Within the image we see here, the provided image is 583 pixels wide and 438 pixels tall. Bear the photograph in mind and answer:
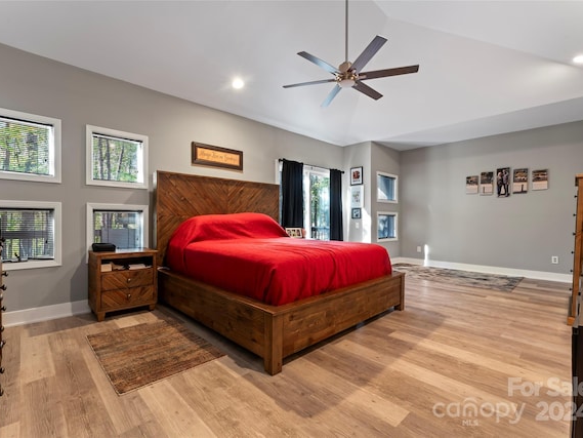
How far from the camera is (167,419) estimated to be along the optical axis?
60.0 inches

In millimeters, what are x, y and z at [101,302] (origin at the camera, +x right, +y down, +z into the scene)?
(-1962, 858, 2899)

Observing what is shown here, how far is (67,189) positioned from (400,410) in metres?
3.71

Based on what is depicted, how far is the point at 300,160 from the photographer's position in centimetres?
575

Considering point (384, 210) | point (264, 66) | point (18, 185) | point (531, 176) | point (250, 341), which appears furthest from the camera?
point (384, 210)

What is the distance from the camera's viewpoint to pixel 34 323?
9.29 feet

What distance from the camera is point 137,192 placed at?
364cm

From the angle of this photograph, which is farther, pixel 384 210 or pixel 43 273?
pixel 384 210

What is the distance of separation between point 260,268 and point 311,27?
299 cm

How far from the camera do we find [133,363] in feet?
6.83

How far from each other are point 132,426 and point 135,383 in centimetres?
42

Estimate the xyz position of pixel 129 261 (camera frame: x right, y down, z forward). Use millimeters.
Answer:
(-1896, 491, 3287)

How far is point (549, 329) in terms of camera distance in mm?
2787

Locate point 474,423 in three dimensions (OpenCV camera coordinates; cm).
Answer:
(98, 109, 154)

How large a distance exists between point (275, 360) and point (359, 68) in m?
2.59

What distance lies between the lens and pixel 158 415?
1548 millimetres

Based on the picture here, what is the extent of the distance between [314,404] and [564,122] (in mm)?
6281

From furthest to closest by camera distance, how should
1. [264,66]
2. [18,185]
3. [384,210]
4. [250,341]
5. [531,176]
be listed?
[384,210]
[531,176]
[264,66]
[18,185]
[250,341]

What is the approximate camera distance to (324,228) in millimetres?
6368

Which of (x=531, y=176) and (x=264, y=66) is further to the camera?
(x=531, y=176)

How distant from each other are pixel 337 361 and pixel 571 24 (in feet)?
12.8

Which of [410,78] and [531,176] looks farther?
[531,176]

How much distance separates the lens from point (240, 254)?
8.24 feet
